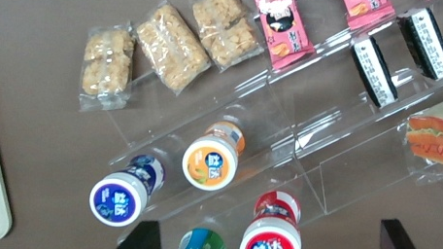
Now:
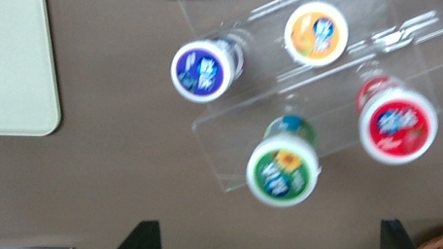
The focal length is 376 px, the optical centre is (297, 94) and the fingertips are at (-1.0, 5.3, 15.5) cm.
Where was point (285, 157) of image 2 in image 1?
out of view
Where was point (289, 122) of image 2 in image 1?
[197, 236]
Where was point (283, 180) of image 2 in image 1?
out of view
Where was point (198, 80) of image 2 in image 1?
[114, 209]
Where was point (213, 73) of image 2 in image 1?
[125, 203]
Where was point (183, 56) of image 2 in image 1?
[98, 191]
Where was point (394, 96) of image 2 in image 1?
[262, 230]
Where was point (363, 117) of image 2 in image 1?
[241, 244]
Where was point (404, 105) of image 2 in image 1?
[270, 237]
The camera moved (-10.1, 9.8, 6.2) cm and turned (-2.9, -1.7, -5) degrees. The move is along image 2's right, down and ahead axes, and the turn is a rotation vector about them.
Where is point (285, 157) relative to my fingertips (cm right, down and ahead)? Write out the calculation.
In image 1: out of view, so can't triangulate
Depth by eye ≈ 28.8 cm
Right of the camera = (x - centre x) * depth / focal length = (285 - 297) * 28.8 / 376 = -0.9 cm
Down from the camera = (y - centre y) * depth / focal length = (157 - 94) * 28.8 / 376 = 4.8 cm
From the fingertips = (right, down, depth) - fingertips = (-0.9, 4.8, 28.8) - (-1.0, 5.3, 15.5) = (0.1, -0.5, 13.3) cm
If I closed now, would that point be between the fingertips? no
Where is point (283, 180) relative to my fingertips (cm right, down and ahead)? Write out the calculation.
In image 1: out of view, so can't triangulate
Depth by eye ≈ 29.1 cm
Right of the camera = (x - centre x) * depth / focal length = (283 - 297) * 29.1 / 376 = -1.1 cm
Down from the camera = (y - centre y) * depth / focal length = (180 - 94) * 29.1 / 376 = 6.7 cm
From the fingertips = (right, down, depth) - fingertips = (-1.1, 6.7, 29.1) - (-1.0, 5.3, 15.5) = (-0.1, 1.4, 13.6) cm
If I closed now, would that point be between the fingertips? no
